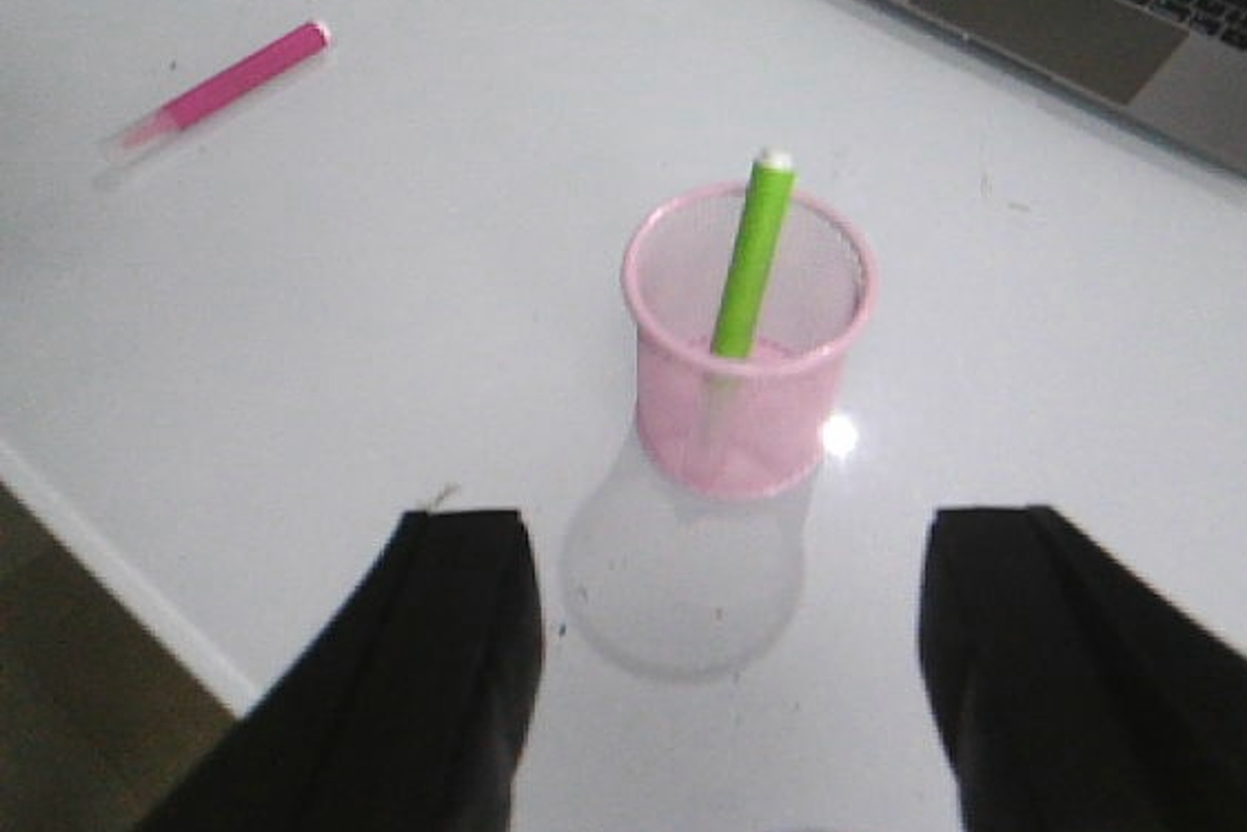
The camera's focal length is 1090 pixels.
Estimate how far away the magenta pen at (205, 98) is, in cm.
54.3
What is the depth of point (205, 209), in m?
0.523
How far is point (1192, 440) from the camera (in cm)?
46.5
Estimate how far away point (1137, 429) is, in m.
0.467
